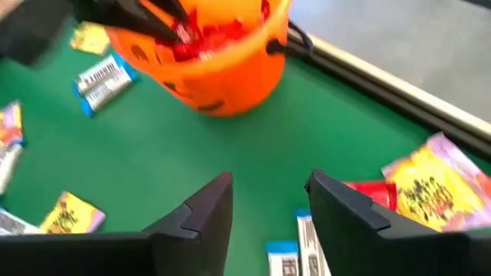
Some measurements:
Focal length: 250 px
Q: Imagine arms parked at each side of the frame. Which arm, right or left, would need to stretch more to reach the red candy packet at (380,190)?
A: left
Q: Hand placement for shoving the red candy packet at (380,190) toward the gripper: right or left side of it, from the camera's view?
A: right
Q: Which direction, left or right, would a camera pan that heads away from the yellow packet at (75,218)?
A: right
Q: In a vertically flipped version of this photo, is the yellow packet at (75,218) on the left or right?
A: left
